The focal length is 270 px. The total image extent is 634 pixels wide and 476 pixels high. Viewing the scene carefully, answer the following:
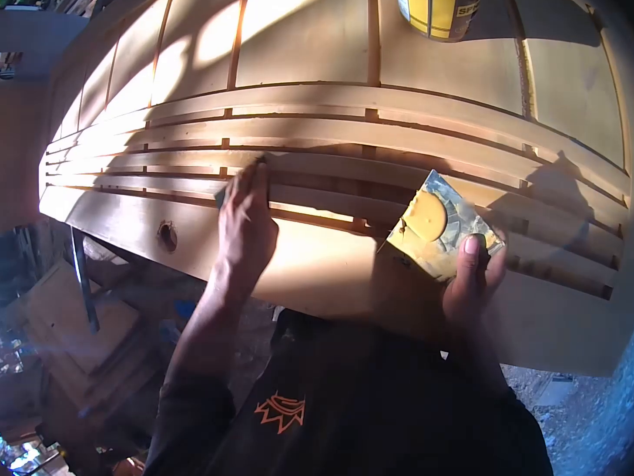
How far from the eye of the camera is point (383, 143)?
12.02 inches

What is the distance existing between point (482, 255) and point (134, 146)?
63.4cm

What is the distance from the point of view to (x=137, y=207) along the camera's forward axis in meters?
0.47

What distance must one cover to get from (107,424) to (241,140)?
2471 mm

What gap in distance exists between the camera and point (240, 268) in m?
0.28

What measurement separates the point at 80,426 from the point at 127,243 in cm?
217.1

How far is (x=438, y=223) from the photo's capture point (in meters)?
0.24

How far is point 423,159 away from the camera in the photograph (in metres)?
0.30

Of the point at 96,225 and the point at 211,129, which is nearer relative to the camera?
the point at 211,129

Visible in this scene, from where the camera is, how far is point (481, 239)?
0.22m

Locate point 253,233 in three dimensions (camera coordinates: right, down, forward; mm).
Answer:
(-70, -5, 291)

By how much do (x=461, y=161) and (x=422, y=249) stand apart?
126 millimetres

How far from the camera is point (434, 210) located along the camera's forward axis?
234 millimetres

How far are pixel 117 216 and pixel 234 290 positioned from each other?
1.481 ft

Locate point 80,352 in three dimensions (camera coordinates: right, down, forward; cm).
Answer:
(-184.8, 91.0, 135.6)

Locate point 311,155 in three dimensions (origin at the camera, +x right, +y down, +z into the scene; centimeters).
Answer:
(-0.5, -10.9, 34.5)

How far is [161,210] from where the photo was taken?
0.45m

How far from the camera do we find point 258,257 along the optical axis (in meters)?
0.30

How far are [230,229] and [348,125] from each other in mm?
192
